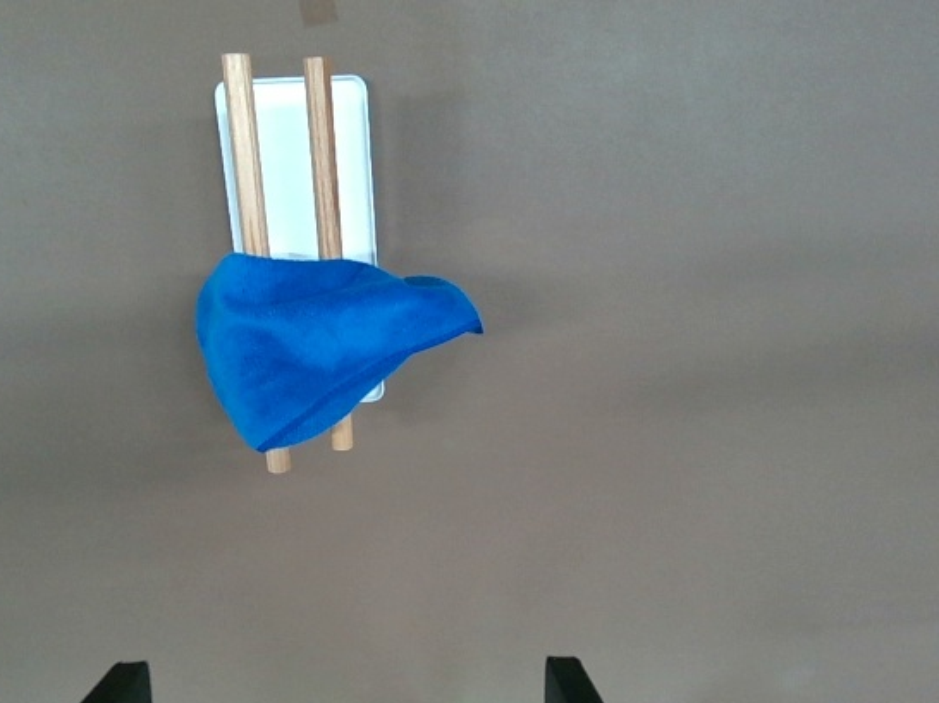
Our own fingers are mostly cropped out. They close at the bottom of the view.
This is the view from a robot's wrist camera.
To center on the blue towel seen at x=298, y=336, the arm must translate left.
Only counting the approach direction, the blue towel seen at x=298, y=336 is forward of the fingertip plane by 23.1 centimeters.
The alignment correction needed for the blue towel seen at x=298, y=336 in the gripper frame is 4.5 centimeters left and 9.1 centimeters up.
